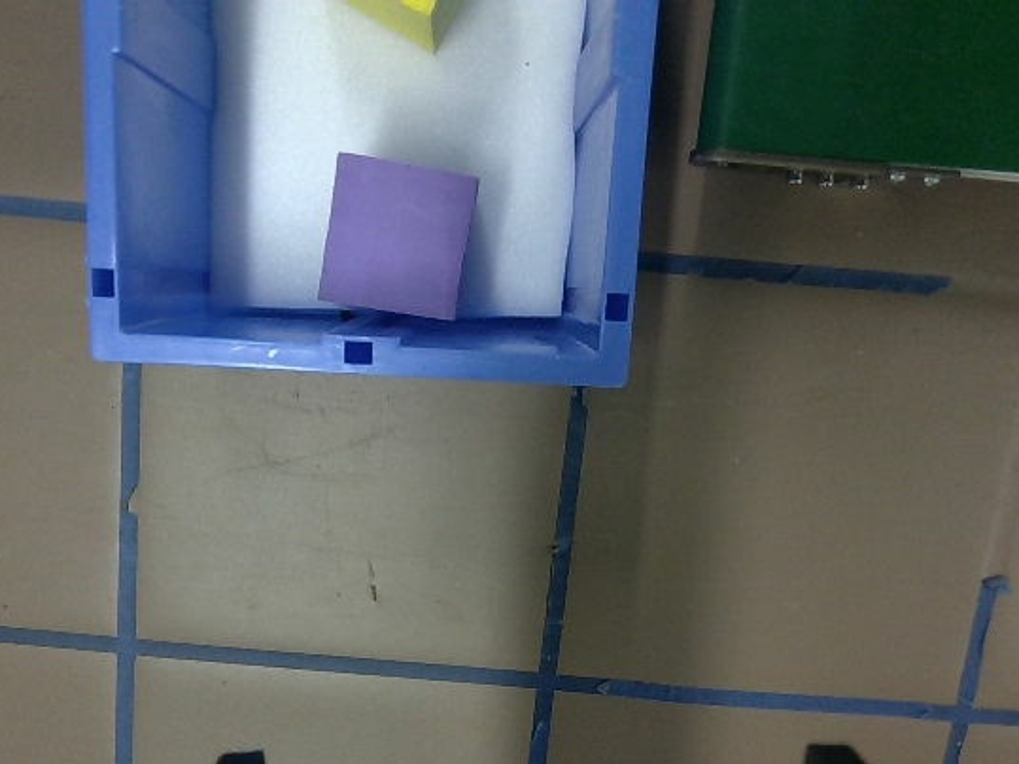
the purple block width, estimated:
5.8 centimetres
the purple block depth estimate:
36.4 centimetres
